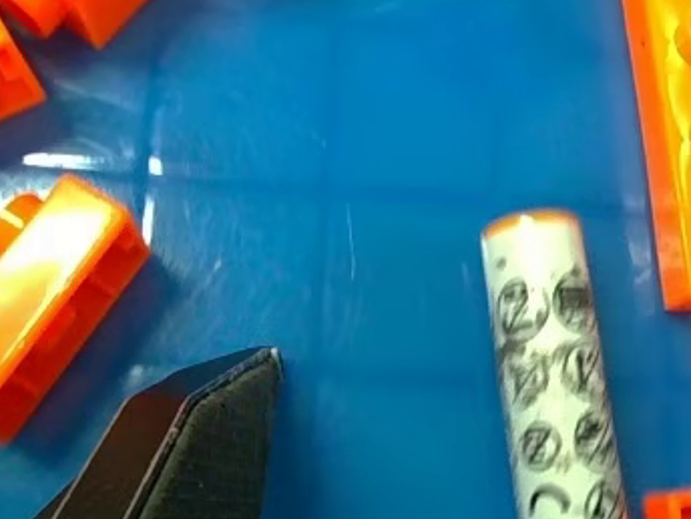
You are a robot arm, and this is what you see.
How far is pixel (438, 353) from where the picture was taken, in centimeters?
10.9cm or so.

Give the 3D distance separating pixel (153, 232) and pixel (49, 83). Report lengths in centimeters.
About 2.6cm.

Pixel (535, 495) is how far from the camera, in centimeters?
9.7cm from the camera.

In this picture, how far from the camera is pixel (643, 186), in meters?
Around 0.118m.

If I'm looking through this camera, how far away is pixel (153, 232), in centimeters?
Close to 11.2cm.

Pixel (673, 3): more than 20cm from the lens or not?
no

